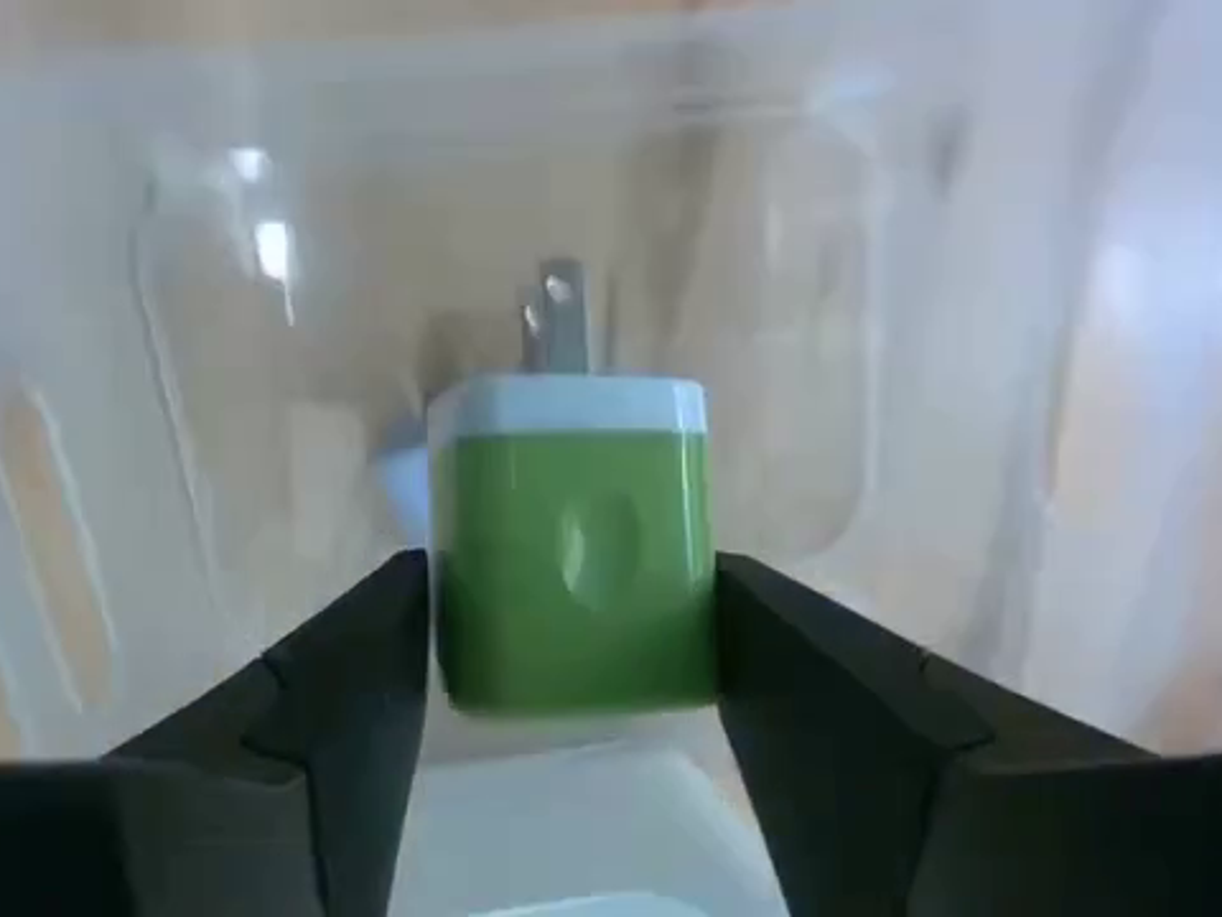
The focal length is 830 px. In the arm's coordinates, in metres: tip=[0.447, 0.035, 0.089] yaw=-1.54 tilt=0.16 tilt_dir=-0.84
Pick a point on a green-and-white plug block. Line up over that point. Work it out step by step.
Green-and-white plug block: at (571, 541)
Spot straight below the gripper: (587, 598)
Error right in the image ≈ -0.004 m
Error up in the image ≈ 0.011 m
Image right, in the arm's axes = (cos(yaw), sin(yaw)) = (cos(-1.54), sin(-1.54)) = (0.031, -1.000)
Image up, in the arm's axes = (-sin(yaw), cos(yaw)) = (1.000, 0.031)
Move = error right × image right + error up × image up = -0.004 × (0.031, -1.000) + 0.011 × (1.000, 0.031) = (0.011, 0.004) m
Target = tip + move = (0.447, 0.035) + (0.011, 0.004) = (0.458, 0.039) m
Length of the move = √(0.011² + 0.004²) = 0.012 m
Already lined up (within 0.02 m)? 0.012 < 0.02, so yes
